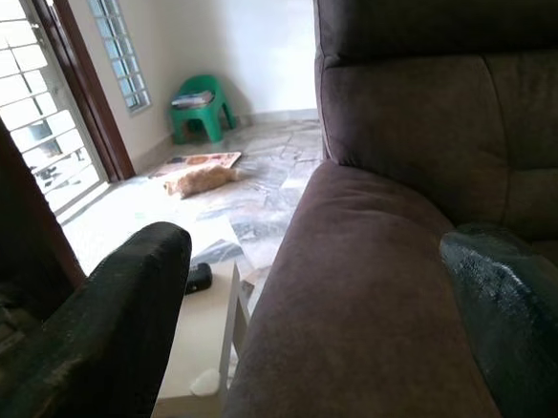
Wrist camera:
For this image, determine the depth of the spot at pixel [356, 409].
A. 296 mm
B. 147 mm
A
In this picture, how far from the camera is the spot at pixel [357, 35]?
A. 362 mm
B. 113 mm
C. 202 mm
D. 648 mm
D
Depth estimate for the spot at pixel [376, 268], please.
A. 444 mm
B. 783 mm
C. 2431 mm
D. 1379 mm
A
If I'm looking through this camera, how far away is the spot at pixel [258, 369]?
A. 727 mm
B. 169 mm
C. 351 mm
C
Say the depth of the spot at pixel [505, 385].
A. 142 mm
B. 70 mm
B
What's the depth of the spot at pixel [114, 264] in this frame?
A. 74 mm
B. 145 mm
A
